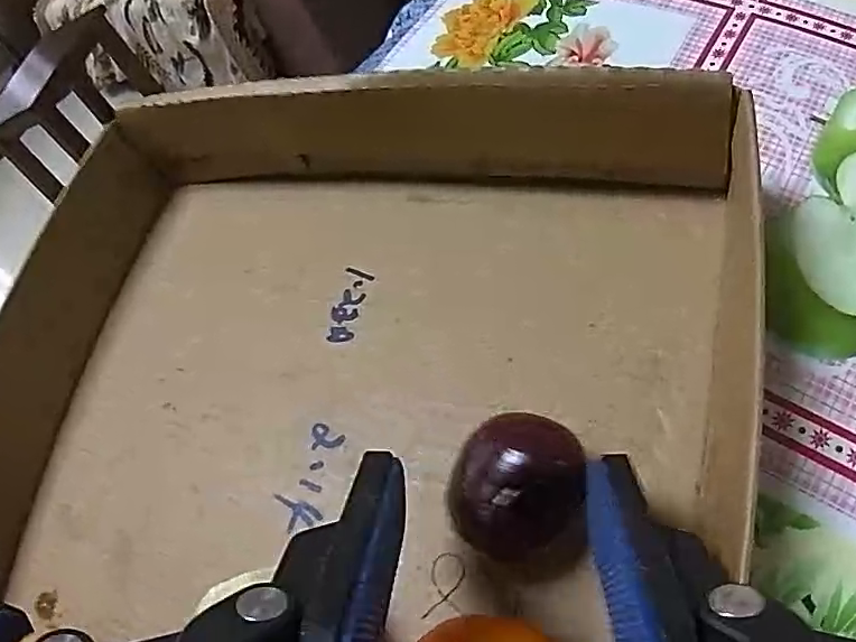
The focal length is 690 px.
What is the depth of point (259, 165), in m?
0.215
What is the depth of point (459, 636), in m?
0.107
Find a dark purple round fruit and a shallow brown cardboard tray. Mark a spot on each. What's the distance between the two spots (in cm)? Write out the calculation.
Dark purple round fruit: at (517, 476), depth ≈ 12.3 cm
Shallow brown cardboard tray: at (555, 244), depth ≈ 17.6 cm
Gap in the image plane ≈ 4.8 cm
Depth gap = 17.6 − 12.3 = 5.3 cm
Distance = √(gap in the image plane² + depth gap²) = √(4.8² + 5.3²) = 7.2 cm
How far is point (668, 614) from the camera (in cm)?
7.8
